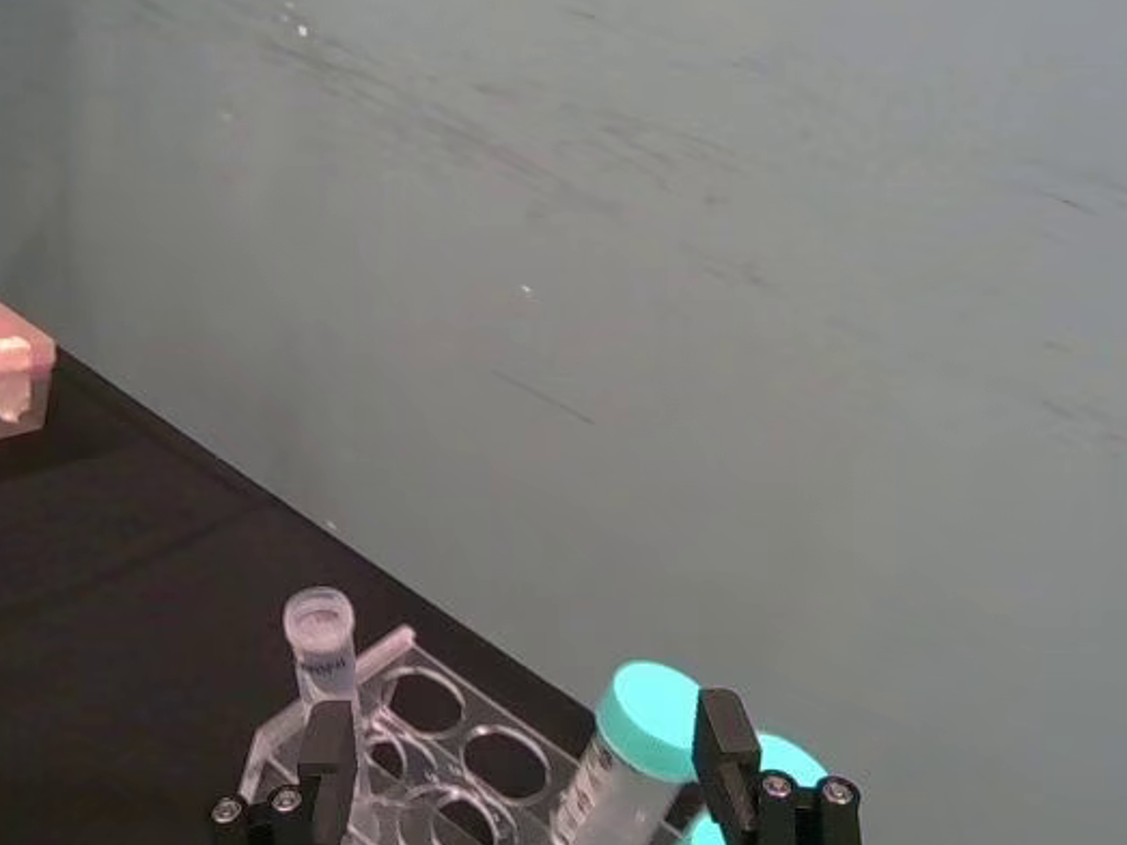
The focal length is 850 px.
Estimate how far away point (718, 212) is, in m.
0.668
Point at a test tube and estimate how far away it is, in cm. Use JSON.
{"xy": [636, 759], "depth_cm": 23.0}
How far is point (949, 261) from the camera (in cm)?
59.4
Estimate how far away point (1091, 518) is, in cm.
58.9
